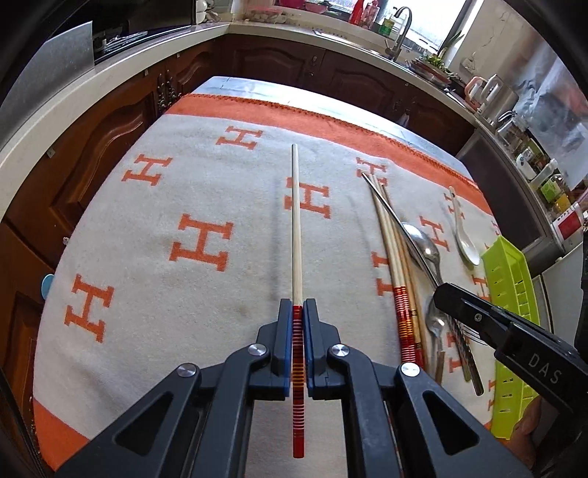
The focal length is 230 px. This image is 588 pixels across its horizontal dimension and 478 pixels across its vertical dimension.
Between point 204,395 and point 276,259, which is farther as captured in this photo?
point 276,259

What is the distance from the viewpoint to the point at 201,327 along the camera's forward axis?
0.452 ft

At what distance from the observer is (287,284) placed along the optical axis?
6.69 inches

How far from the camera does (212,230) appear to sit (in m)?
0.176

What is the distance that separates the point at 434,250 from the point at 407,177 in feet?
0.448

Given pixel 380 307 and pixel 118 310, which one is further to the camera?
pixel 380 307

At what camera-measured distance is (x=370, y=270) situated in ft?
0.640

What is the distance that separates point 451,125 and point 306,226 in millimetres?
1003

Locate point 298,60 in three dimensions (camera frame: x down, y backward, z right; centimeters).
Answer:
(-65.2, -57.8, 1.8)

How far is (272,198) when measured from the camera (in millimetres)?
207

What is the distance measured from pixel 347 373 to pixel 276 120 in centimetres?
31.3

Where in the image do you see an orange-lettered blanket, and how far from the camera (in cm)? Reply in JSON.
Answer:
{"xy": [154, 294], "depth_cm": 13.9}

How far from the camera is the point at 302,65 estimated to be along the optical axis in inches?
23.35

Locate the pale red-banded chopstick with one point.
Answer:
(296, 228)

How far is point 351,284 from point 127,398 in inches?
7.71

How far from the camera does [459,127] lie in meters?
0.699

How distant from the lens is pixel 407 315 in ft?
0.576

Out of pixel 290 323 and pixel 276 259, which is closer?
pixel 290 323

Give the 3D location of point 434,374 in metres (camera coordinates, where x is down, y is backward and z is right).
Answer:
(0.114, -0.153, 0.129)
